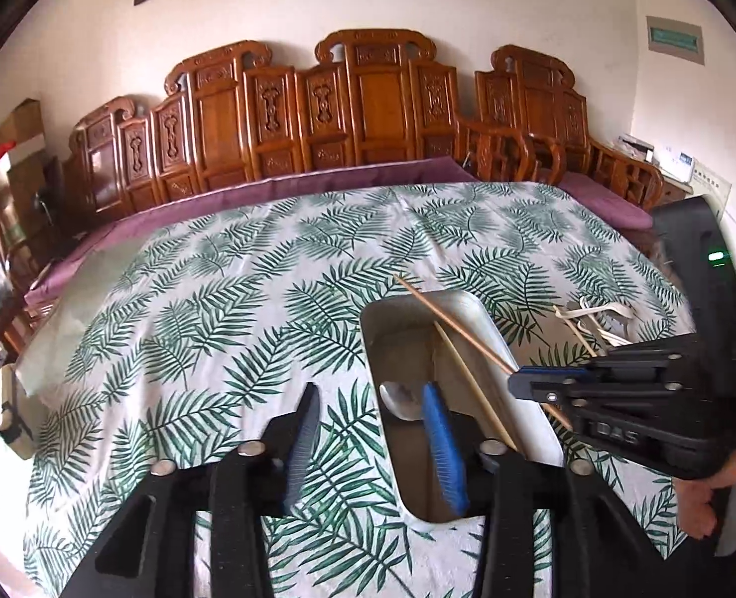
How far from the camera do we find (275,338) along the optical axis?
1.120 ft

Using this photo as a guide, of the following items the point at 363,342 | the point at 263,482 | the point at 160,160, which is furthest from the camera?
the point at 160,160

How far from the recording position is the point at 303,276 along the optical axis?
433mm

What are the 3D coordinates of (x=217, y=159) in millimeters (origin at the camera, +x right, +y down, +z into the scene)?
(-663, -625, 1140)

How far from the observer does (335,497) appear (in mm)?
205

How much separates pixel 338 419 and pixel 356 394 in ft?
0.105

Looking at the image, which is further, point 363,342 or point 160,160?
point 160,160

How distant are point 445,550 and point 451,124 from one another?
1.441m

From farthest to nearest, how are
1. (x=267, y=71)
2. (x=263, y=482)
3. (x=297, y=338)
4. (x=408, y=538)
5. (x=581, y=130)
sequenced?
(x=581, y=130) > (x=267, y=71) > (x=297, y=338) > (x=408, y=538) > (x=263, y=482)

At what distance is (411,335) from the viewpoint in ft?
1.083

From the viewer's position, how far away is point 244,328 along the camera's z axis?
35.7 cm

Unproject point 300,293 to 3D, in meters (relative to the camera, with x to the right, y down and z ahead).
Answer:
(-0.090, -0.008, 0.403)

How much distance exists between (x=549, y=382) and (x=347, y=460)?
170mm

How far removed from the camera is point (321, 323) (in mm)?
358

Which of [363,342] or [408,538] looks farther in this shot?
[363,342]

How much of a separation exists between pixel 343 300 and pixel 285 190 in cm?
82.1

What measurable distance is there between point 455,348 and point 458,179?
92.1cm

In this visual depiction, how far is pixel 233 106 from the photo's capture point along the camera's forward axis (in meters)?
1.045

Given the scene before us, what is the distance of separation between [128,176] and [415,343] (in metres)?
1.593

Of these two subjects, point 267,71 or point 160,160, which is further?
point 160,160

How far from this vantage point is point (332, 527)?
186mm

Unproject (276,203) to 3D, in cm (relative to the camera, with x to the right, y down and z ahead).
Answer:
(-20.6, -21.5, 64.5)

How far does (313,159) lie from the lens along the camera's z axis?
3.971ft
